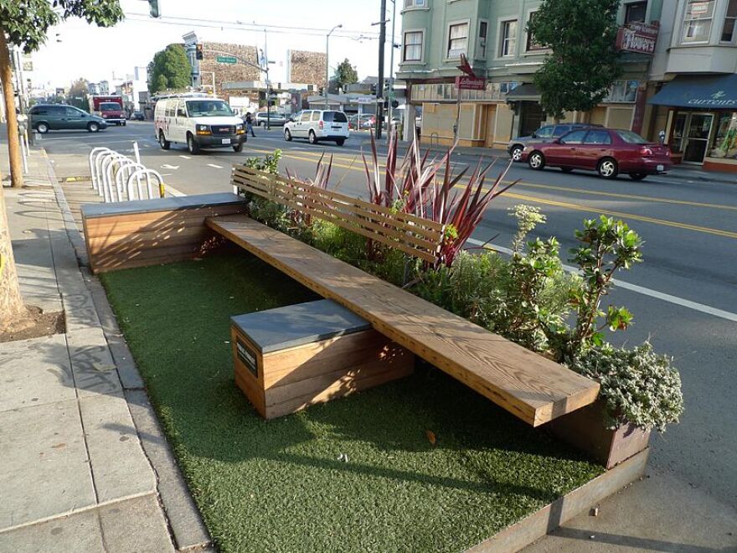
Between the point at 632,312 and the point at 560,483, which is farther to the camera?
the point at 632,312

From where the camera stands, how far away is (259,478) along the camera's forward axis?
9.89 feet

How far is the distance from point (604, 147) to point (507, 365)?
16746 mm

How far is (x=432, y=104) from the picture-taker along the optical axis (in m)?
37.2

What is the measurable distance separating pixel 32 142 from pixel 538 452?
29.4m

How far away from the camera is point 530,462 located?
319 centimetres

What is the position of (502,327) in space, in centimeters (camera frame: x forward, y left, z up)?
(371, -85, -32)

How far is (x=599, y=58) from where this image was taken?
24234 mm

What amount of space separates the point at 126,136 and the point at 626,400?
119 feet

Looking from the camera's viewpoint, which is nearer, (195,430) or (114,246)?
(195,430)

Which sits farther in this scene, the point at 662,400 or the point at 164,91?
the point at 164,91

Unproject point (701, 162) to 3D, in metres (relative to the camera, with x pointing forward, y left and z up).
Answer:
(23.75, -13.56, 4.62)

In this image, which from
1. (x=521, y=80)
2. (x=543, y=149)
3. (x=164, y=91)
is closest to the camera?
(x=543, y=149)

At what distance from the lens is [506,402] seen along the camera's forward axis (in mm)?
2791

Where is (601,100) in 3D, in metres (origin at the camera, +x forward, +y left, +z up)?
(25.58, -10.23, 7.73)

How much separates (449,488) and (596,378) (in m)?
0.97

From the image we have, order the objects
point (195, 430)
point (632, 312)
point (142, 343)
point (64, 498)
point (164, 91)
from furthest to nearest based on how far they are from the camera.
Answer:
point (164, 91), point (632, 312), point (142, 343), point (195, 430), point (64, 498)

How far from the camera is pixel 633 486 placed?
3.16 m

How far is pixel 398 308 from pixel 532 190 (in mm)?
11047

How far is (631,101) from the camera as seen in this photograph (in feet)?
84.4

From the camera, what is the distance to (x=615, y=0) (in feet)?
80.0

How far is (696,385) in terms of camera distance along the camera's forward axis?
4230 millimetres

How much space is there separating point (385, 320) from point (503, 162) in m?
22.3
